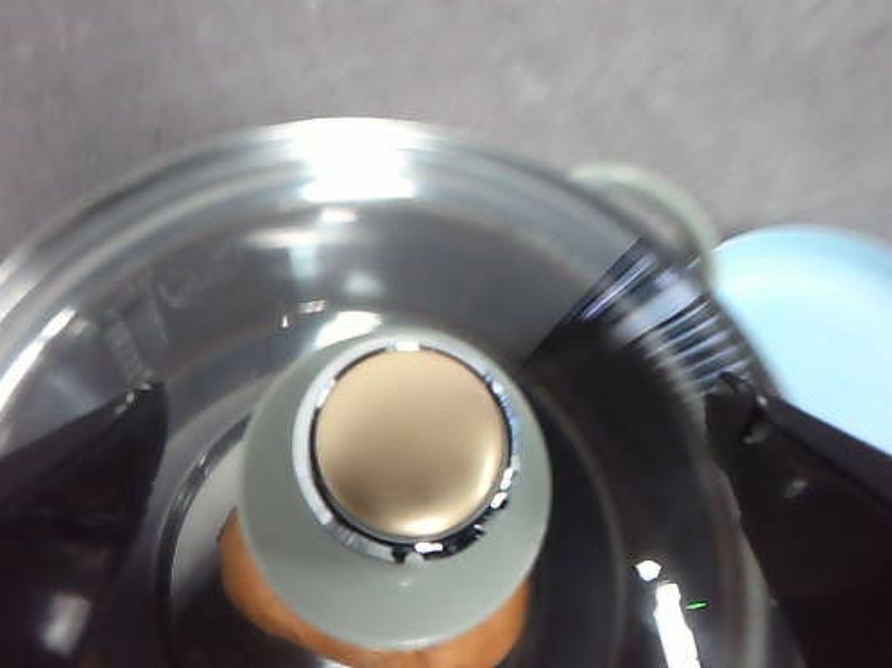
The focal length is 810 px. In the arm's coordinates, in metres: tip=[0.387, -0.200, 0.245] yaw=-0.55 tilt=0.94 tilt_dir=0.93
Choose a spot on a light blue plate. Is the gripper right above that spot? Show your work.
Light blue plate: pixel (839, 328)
Where the gripper would land: (419, 512)
Error right in the picture ~ 0.230 m
Error up in the picture ~ 0.146 m
Picture right, in the arm's axes = (cos(yaw), sin(yaw)) = (cos(-0.55), sin(-0.55)) = (0.853, -0.523)
Picture up, in the arm's axes = (-sin(yaw), cos(yaw)) = (0.523, 0.853)
Move = error right * picture right + error up * picture up = 0.230 * (0.853, -0.523) + 0.146 * (0.523, 0.853) = (0.273, 0.004) m
New position = tip + move = (0.387, -0.200) + (0.273, 0.004) = (0.660, -0.196) m
Length of the move = sqrt(0.273**2 + 0.004**2) = 0.273 m
Lined up (within 0.02 m)? 0.273 >= 0.02, so no
